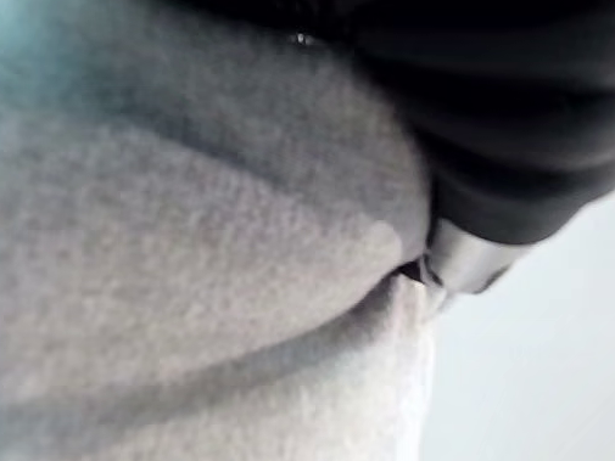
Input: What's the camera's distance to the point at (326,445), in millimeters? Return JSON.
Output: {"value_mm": 75}
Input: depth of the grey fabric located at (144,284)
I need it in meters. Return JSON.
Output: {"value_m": 0.064}
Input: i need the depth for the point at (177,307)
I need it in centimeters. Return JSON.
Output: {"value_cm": 6.6}
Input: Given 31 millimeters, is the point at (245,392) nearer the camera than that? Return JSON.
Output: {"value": false}
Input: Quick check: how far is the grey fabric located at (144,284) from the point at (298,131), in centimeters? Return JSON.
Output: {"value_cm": 3.8}
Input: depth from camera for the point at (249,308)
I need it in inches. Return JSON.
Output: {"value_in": 2.8}
